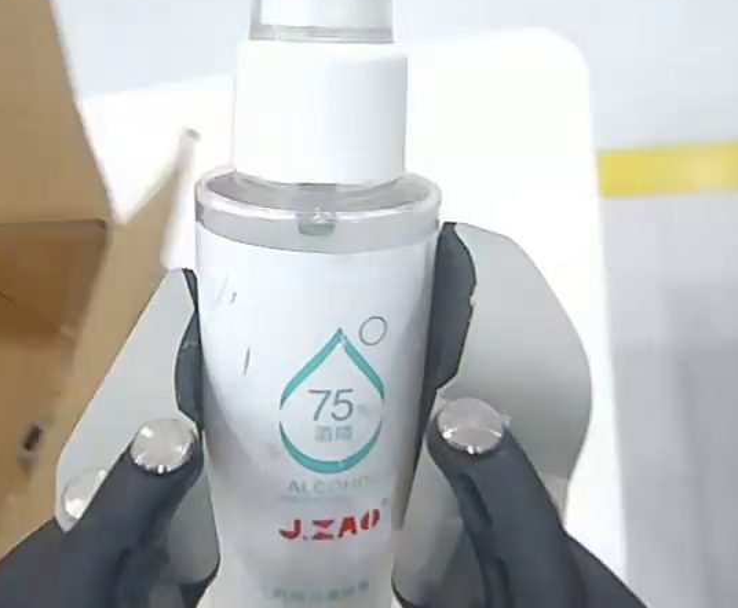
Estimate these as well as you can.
**Question:** Which is nearer to the camera, would you say: the spray bottle near [322, 136] or the spot at [614, 544]?
**Answer:** The spray bottle near [322, 136].

**Question:** Estimate depth: the spot at [489, 13]. No need to be exact.
**Answer:** 140 centimetres.

**Question:** Identify the one closer to the camera: the spot at [223, 134] or the spot at [255, 512].
**Answer:** The spot at [255, 512].

**Question:** From where this photo was taken, how far away is the spot at [245, 215]? No need to be exact.
**Answer:** 10 centimetres.

**Question:** What distance is there between the spray bottle near [322, 136] and the spot at [255, 512]? No need to be exact.
**Answer:** 6 centimetres.

**Question:** Could you estimate how far the spot at [139, 465] is from the camera? No need to be exact.
**Answer:** 8 centimetres.

**Question:** Estimate depth: the spot at [361, 274]. No need to be exact.
**Answer:** 10 centimetres.

